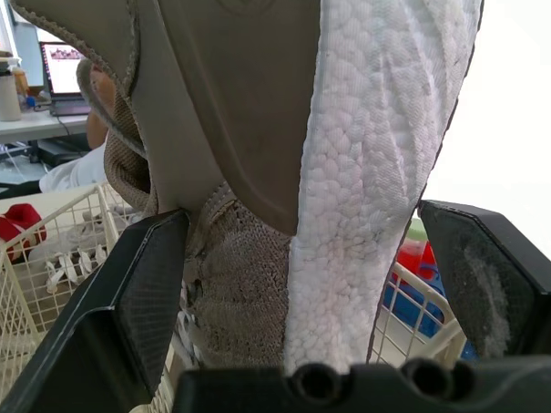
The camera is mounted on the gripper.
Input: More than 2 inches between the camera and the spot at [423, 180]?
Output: yes
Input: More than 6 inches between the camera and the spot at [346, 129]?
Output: no
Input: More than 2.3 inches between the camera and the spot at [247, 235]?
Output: yes
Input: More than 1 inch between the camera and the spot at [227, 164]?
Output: yes
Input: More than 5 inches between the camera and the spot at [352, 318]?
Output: no
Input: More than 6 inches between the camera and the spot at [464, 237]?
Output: no
